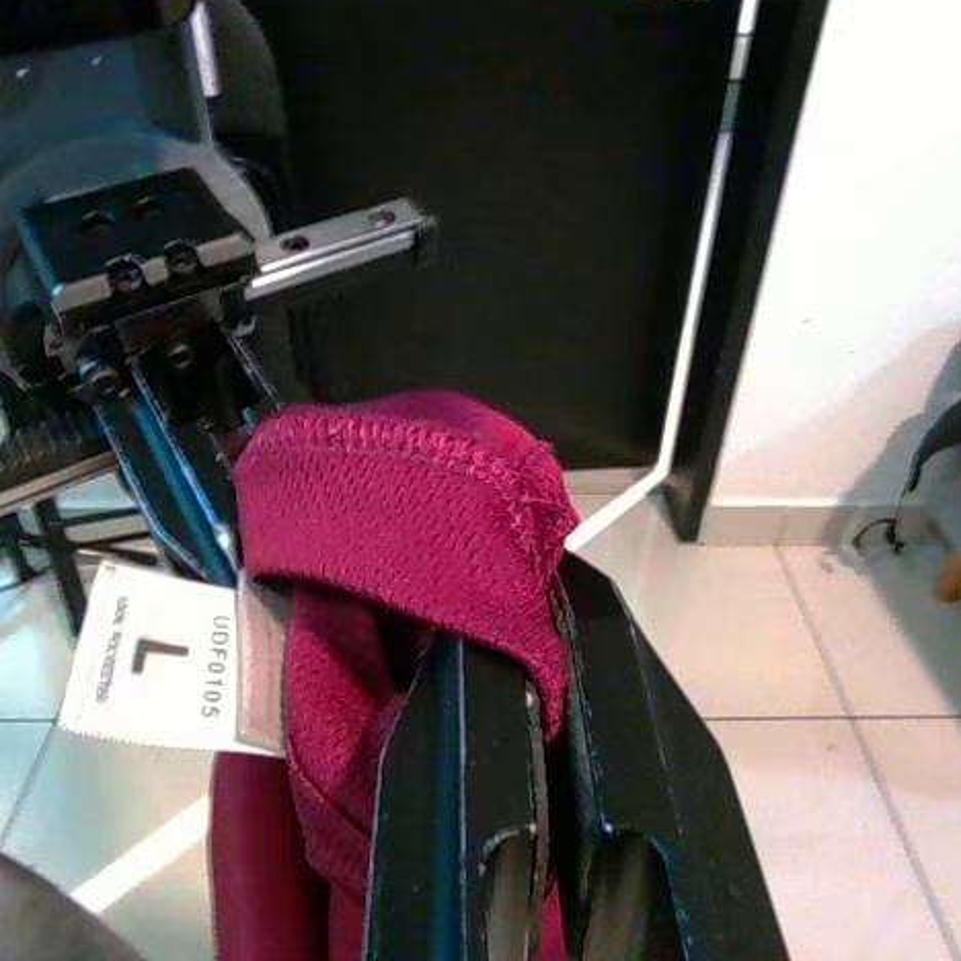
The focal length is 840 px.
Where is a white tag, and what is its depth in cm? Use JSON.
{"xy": [179, 658], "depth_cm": 10.6}
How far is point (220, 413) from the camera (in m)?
0.161
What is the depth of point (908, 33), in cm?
95.7
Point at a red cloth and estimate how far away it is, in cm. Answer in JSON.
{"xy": [421, 508], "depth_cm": 8.6}
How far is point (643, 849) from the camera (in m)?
0.065
